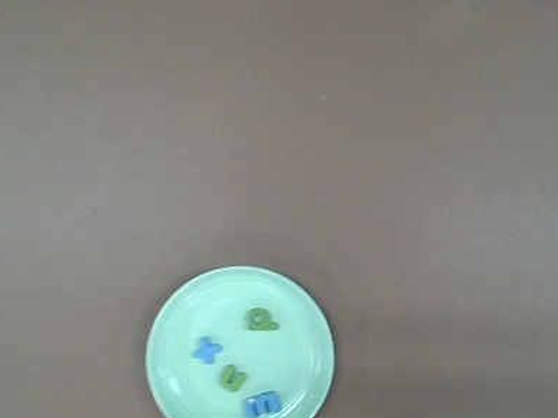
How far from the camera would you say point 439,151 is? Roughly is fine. about 25 inches
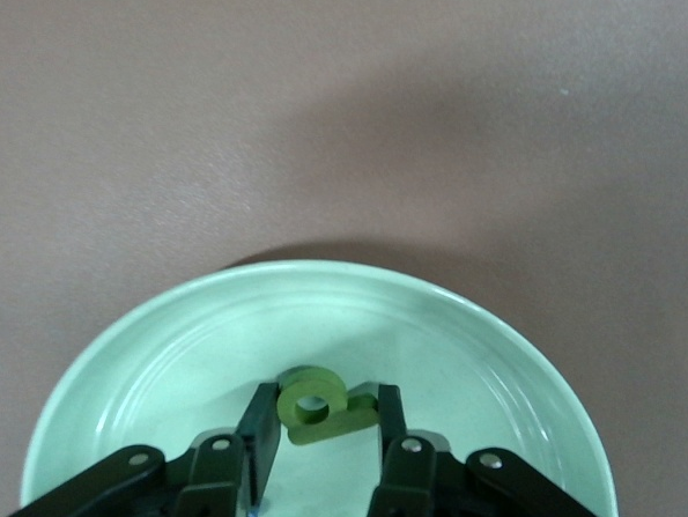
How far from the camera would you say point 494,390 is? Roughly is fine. about 6 inches
